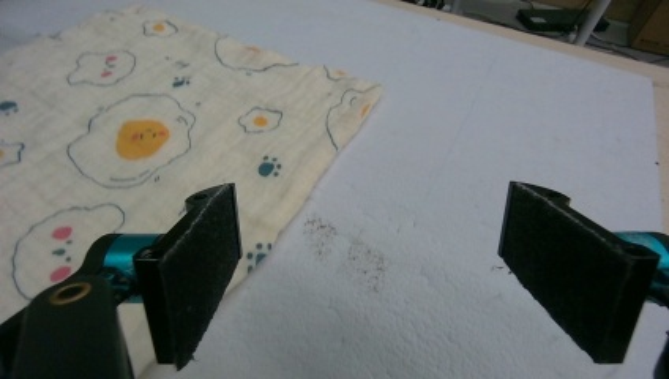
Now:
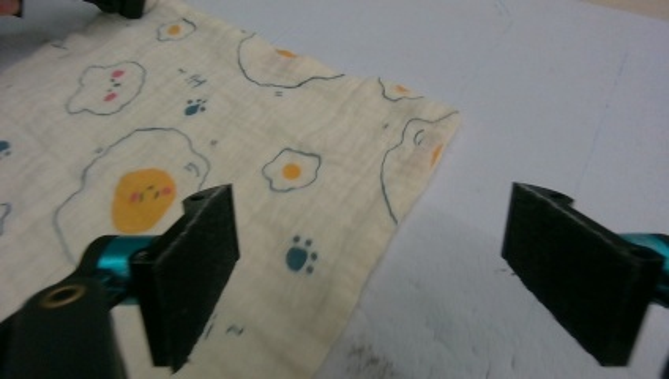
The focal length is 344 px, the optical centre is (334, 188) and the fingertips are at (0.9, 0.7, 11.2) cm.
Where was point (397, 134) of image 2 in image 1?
[337, 99]
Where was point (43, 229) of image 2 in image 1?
[58, 158]
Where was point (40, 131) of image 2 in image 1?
[45, 95]
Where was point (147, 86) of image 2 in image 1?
[138, 67]
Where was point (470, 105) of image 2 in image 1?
[390, 82]
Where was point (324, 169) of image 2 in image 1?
[284, 120]
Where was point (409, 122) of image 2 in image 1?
[346, 91]
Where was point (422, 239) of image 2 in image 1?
[356, 159]
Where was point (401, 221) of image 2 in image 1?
[341, 149]
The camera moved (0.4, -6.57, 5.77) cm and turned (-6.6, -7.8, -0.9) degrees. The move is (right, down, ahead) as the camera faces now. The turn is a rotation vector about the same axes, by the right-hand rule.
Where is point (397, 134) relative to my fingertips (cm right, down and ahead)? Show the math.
Same point in image 1: (337, 99)
Lens distortion: small
Corrected for the turn = (337, 99) rotated by (6.6, 7.8, 0.9) degrees = (387, 54)
Parallax in y = 54 - 134 = -80 px
Pixels from centre = 54 - 188 = -134 px
Depth = (focal length * move down - pixels from centre * move ahead) / parallax = (344 * (-6.57) - (-134) * 5.77) / (-80) = (-2260.08 - (-773.18)) / (-80) = -1486.9 / (-80) = 18.6 cm
Right of the camera = (x - centre x) * depth / focal length = (397 - 334) * 18.6 / 344 = 3.4 cm
Down from the camera = (y - centre y) * depth / focal length = (134 - 188) * 18.6 / 344 = -2.9 cm
From the fingertips = (right, down, depth) - fingertips = (3.4, -2.9, 18.6) - (0.9, 0.7, 11.2) = (2.5, -3.6, 7.4) cm
If I closed now, would that point be between the fingertips? no
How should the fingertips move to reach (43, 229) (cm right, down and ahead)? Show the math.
Same point in image 1: (58, 158)
Lens distortion: small
Corrected for the turn = (58, 158) rotated by (6.6, 7.8, 0.9) degrees = (125, 118)
Parallax in y = 118 - 229 = -111 px
Pixels from centre = 118 - 188 = -70 px
Depth = (focal length * move down - pixels from centre * move ahead) / parallax = (344 * (-6.57) - (-70) * 5.77) / (-111) = (-2260.08 - (-403.9)) / (-111) = -1856.18 / (-111) = 16.7 cm
Right of the camera ~ -14.3 cm
Down from the camera ~ 2.0 cm
From the fingertips = (right, down, depth) - fingertips = (-14.3, 2.0, 16.7) - (0.9, 0.7, 11.2) = (-15.2, 1.3, 5.5) cm
If I closed now, would that point be between the fingertips? no
